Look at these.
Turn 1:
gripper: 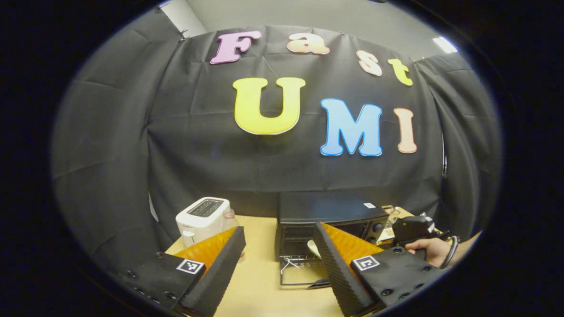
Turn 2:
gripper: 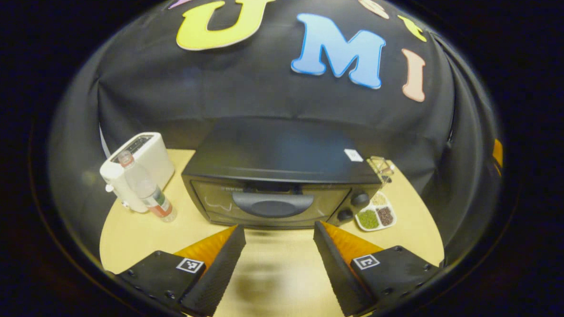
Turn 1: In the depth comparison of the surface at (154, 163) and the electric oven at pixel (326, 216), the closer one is the electric oven at pixel (326, 216).
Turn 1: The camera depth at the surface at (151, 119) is 22.2 inches.
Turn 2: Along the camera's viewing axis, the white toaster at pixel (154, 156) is 11.9 inches out.
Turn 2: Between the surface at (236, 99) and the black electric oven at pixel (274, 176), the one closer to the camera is the black electric oven at pixel (274, 176).
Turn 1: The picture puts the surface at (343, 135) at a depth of 27.8 inches.
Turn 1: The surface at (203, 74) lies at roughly 24.5 inches from the camera.
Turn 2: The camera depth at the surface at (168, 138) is 21.7 inches.
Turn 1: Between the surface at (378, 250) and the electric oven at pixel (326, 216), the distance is 14.0 inches.
